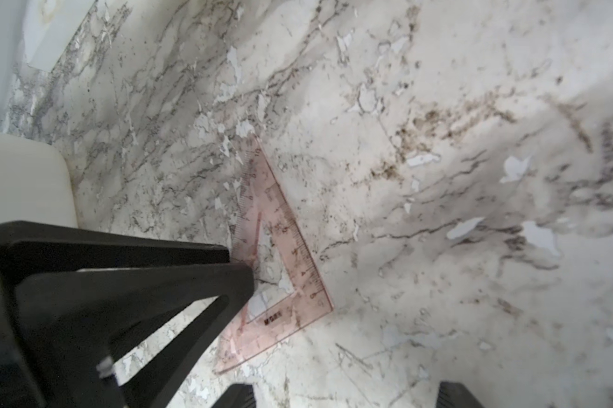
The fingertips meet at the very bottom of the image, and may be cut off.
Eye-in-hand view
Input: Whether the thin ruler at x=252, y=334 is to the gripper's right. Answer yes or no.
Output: no
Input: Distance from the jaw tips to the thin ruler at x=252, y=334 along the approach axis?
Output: ~53 millimetres
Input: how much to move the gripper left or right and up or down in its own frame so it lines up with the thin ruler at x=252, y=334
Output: left by 43 millimetres, then down by 25 millimetres
